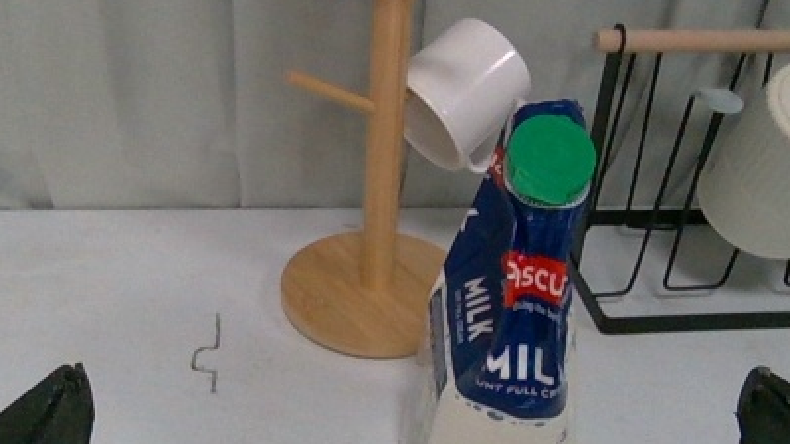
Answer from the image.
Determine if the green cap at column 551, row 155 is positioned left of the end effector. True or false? False.
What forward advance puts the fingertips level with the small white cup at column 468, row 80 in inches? 13.7 in.
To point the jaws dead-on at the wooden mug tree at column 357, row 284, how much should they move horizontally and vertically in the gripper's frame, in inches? Right 0.4 in and down 9.2 in.
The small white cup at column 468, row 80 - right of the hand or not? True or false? True.
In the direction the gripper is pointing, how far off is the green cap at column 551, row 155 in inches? 6.4 in.
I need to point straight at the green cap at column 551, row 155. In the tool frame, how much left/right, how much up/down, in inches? Right 2.6 in and down 1.9 in.
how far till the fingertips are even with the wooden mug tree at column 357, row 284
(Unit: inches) 13.6 in.
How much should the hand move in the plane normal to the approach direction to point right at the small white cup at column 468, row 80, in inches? Right 2.8 in and down 3.7 in.
